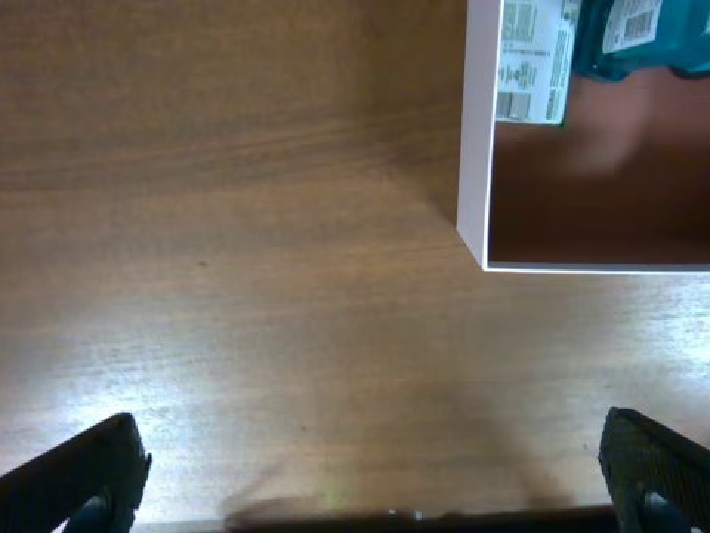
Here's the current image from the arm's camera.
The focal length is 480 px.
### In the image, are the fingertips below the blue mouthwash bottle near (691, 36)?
yes

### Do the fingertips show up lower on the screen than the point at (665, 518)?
no

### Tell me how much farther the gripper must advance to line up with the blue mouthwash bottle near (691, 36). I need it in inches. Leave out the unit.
5.5

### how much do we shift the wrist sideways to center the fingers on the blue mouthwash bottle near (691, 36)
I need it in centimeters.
right: 12.4

